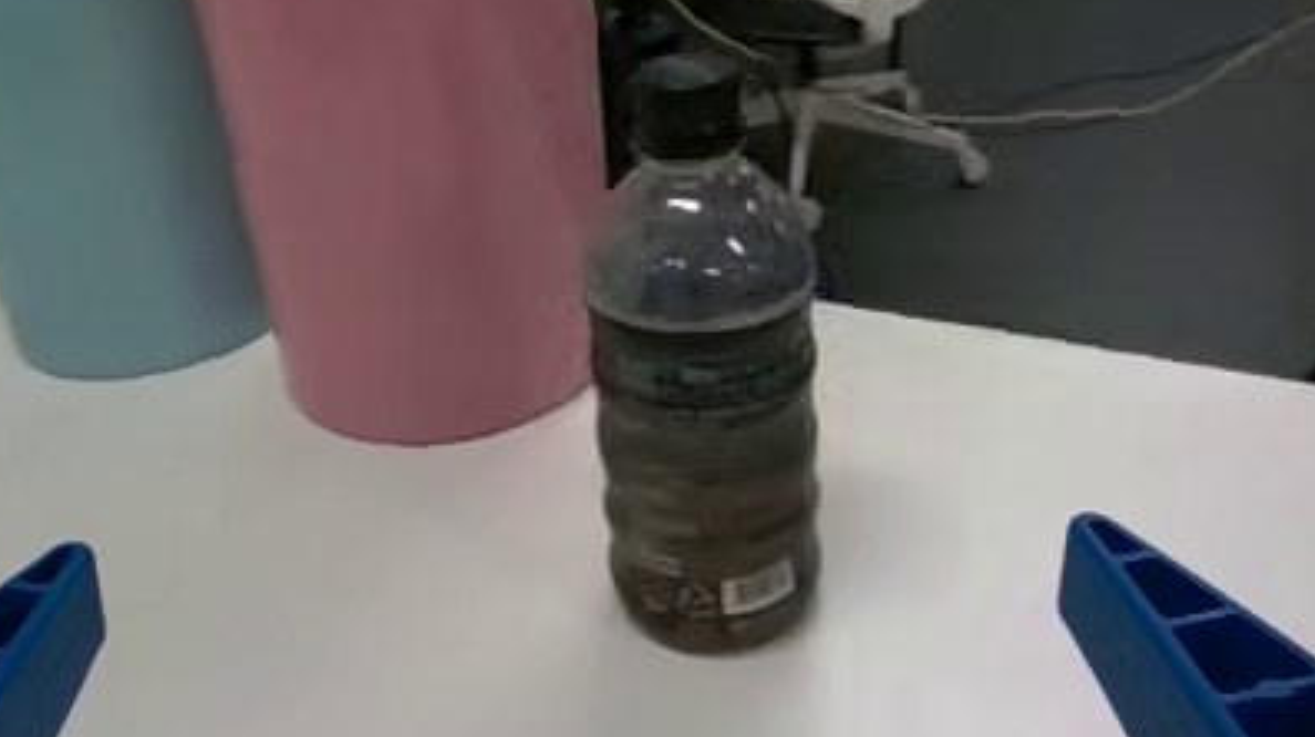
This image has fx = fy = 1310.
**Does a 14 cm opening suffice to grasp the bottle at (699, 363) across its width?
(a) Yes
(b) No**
a

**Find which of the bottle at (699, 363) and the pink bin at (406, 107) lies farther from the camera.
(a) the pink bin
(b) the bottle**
a

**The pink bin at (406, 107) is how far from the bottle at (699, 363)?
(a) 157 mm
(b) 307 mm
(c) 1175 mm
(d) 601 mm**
a

